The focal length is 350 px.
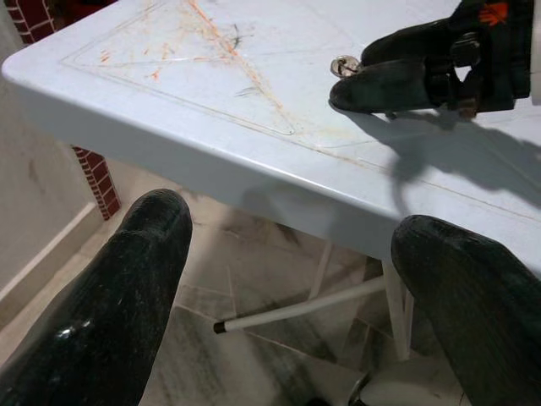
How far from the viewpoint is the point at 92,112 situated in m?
0.203

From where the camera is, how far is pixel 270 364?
0.812 m

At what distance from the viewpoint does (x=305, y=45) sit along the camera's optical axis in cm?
28.1

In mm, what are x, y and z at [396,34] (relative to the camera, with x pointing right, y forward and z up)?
(80, 215, 108)

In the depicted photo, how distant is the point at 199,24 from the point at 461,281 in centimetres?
28.6

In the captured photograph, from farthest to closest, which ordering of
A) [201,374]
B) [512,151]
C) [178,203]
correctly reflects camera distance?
1. [201,374]
2. [512,151]
3. [178,203]

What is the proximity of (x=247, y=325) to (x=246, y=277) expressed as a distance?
0.134 metres

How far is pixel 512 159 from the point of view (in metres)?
0.212

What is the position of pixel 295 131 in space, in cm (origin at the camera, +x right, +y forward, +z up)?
(1.5, 20.9, 4.4)

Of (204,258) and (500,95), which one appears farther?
(204,258)

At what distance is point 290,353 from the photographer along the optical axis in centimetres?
82.8

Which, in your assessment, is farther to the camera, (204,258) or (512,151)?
(204,258)

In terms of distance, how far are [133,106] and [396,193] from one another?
0.162 m

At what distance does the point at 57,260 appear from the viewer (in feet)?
2.829

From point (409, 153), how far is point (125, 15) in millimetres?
248

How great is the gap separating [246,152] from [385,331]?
833mm

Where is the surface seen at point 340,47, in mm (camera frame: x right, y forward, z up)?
(59, 286, 132)

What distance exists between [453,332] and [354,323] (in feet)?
2.853

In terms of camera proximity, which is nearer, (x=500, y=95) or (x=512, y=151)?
(x=500, y=95)

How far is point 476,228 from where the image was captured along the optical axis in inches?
6.78

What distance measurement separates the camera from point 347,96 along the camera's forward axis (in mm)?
219

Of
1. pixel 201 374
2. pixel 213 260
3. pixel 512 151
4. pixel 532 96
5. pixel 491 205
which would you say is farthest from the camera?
pixel 213 260

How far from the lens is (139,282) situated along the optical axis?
0.212 feet
